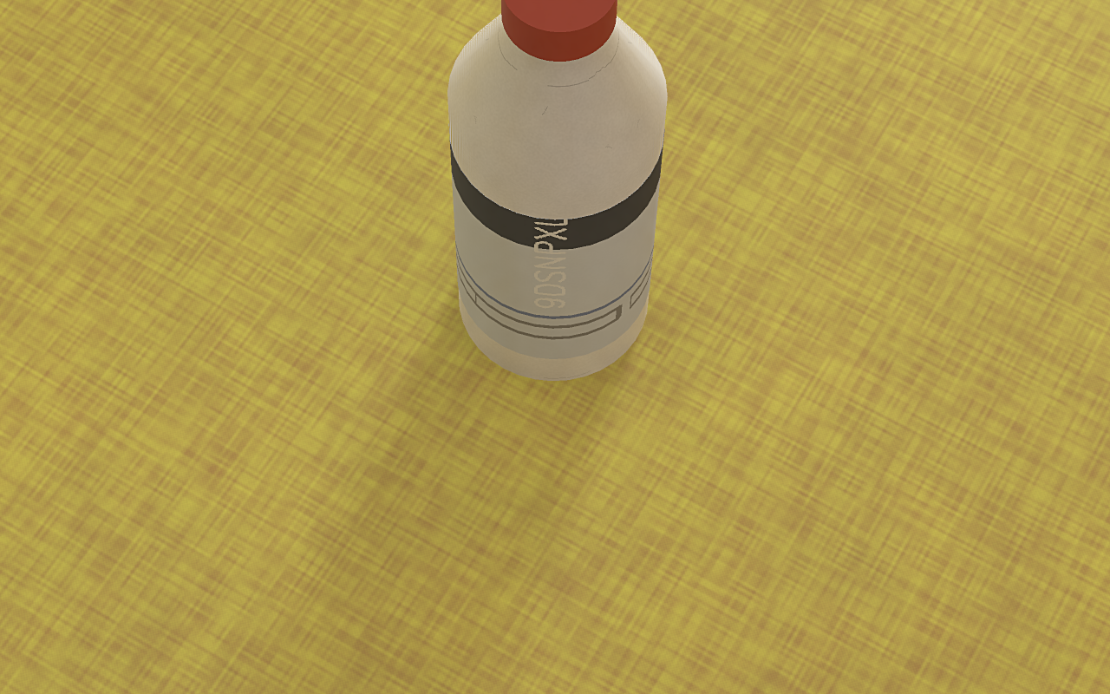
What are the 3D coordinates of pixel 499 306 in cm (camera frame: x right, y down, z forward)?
(-1.6, -1.2, 69.2)

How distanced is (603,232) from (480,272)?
0.162 feet

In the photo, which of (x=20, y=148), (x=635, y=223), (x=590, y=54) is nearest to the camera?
(x=590, y=54)

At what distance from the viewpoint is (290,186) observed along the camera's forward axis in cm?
75.7

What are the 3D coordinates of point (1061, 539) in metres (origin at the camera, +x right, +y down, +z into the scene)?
(0.153, 0.058, 0.702)

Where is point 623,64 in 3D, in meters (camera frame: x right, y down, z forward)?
(0.018, -0.075, 0.615)

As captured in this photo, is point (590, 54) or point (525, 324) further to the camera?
point (525, 324)

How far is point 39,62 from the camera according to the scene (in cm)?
77.9

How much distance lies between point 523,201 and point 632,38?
0.174ft

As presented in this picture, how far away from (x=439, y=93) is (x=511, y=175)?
15.8cm

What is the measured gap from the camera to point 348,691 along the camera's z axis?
678 millimetres

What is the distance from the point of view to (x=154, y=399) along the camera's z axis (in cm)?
72.1

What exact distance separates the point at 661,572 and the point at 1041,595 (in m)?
0.113

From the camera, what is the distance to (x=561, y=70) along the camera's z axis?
1.980 ft

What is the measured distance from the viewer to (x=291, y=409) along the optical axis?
72.0 centimetres

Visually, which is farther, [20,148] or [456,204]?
[20,148]

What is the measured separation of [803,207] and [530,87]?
0.173 meters

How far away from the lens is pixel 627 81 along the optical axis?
61.7 centimetres

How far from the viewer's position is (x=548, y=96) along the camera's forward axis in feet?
1.994

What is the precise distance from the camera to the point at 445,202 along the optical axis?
2.477 feet

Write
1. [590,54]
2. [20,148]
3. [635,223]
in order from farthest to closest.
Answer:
[20,148], [635,223], [590,54]

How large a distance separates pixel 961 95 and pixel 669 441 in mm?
163
